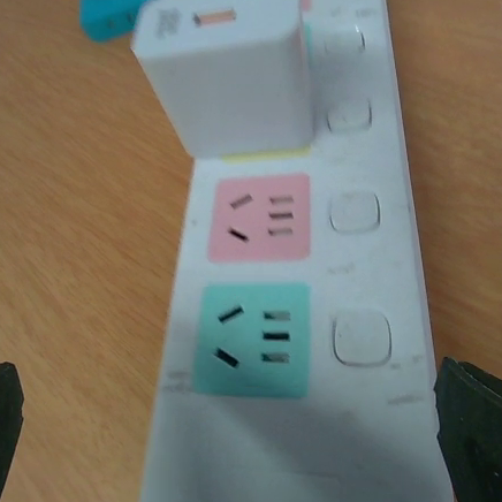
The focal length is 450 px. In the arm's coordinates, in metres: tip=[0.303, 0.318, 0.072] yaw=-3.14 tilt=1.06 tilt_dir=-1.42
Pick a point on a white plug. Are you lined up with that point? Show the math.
White plug: at (220, 50)
Where the gripper would land if lowered straight down: (257, 418)
Offset right in the picture ≈ 0.003 m
Offset up in the picture ≈ 0.087 m
Picture right, in the arm's axes = (cos(yaw), sin(yaw)) = (cos(-3.14), sin(-3.14)) = (-1.000, -0.002)
Picture up, in the arm's axes = (-sin(yaw), cos(yaw)) = (0.002, -1.000)
Move = offset right × picture right + offset up × picture up = 0.003 × (-1.000, -0.002) + 0.087 × (0.002, -1.000) = (-0.003, -0.087) m
New position = tip + move = (0.303, 0.318) + (-0.003, -0.087) = (0.300, 0.231) m
Length of the move = √((-0.003)² + (-0.087)²) = 0.087 m
Lined up (within 0.02 m)? 0.087 ≥ 0.02, so no
